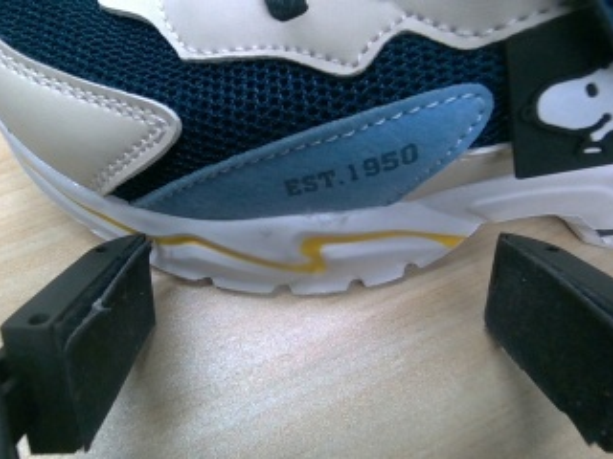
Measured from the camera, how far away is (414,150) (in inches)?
2.91

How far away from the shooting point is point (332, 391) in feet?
0.31

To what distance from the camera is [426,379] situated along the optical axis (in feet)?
0.32

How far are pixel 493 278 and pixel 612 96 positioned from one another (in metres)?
0.04

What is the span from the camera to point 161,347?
96 millimetres

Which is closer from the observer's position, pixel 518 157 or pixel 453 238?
pixel 518 157

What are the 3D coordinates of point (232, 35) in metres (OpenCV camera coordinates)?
(-0.013, -0.035, 0.074)

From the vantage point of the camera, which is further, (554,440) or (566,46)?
(554,440)

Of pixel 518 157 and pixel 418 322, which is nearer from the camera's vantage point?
pixel 518 157

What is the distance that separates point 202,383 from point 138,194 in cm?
4.5

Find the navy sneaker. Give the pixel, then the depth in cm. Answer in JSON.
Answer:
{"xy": [276, 144], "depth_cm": 7.4}

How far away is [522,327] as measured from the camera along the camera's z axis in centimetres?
8.2

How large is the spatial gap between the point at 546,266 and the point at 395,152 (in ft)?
0.11

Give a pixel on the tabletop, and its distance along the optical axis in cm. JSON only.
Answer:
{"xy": [305, 393], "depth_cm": 9.4}

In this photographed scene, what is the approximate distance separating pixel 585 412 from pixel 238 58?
0.08 metres

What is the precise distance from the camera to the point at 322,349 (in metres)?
0.10

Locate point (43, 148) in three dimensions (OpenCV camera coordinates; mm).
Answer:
(-56, -17, 84)

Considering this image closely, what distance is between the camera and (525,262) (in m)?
0.08

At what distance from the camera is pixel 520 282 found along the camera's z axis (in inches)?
3.20
